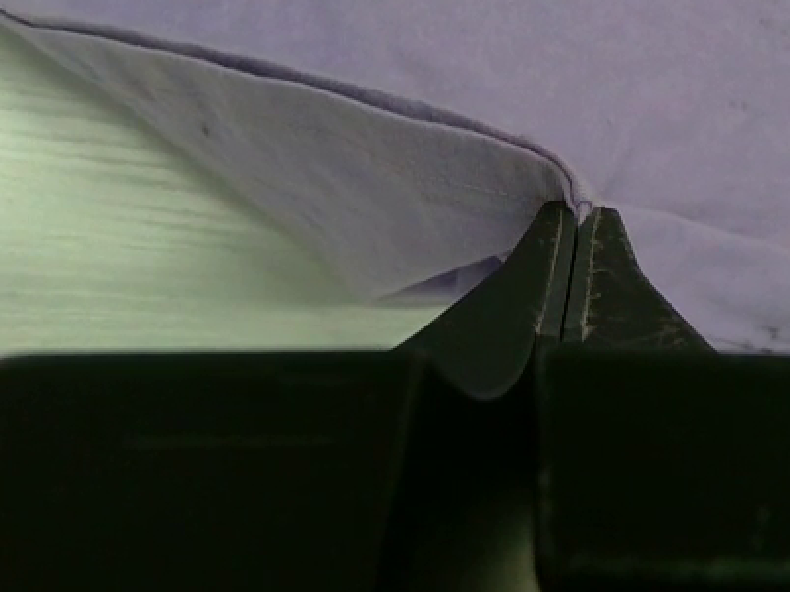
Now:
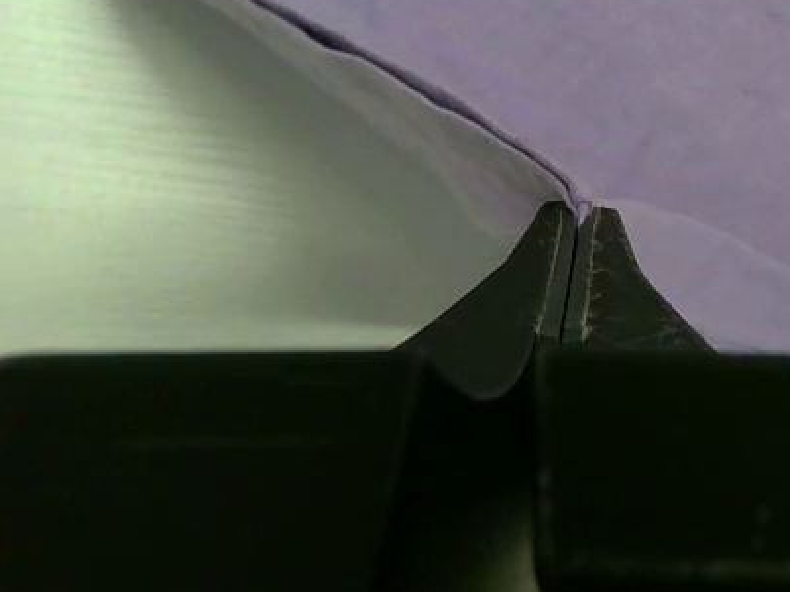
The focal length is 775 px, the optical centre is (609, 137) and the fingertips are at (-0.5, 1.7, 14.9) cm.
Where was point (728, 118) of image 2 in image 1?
[714, 133]
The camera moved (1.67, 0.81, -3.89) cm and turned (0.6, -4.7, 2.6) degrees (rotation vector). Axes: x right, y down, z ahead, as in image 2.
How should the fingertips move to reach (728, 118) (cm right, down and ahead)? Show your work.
In image 1: (714, 133)
Lens distortion: small
With the camera's turn undone = (714, 133) rotated by (-0.6, 4.7, -2.6) degrees = (779, 135)
Disparity in x = 779 - 728 = 51 px
Pixels from centre = 779 - 609 = 170 px
Depth = (focal length * move right - pixels from centre * move ahead) / disparity = (775 * 1.67 - 170 * (-3.89)) / 51 = (1294.25 - (-661.3)) / 51 = 1955.55 / 51 = 38.3 cm
Right of the camera = (x - centre x) * depth / focal length = (728 - 609) * 38.3 / 775 = 5.9 cm
Down from the camera = (y - centre y) * depth / focal length = (118 - 137) * 38.3 / 775 = -0.9 cm
Offset = (right, down, depth) - fingertips = (5.9, -0.9, 38.3) - (-0.5, 1.7, 14.9) = (6.4, -2.6, 23.4) cm
Between the fingers? no
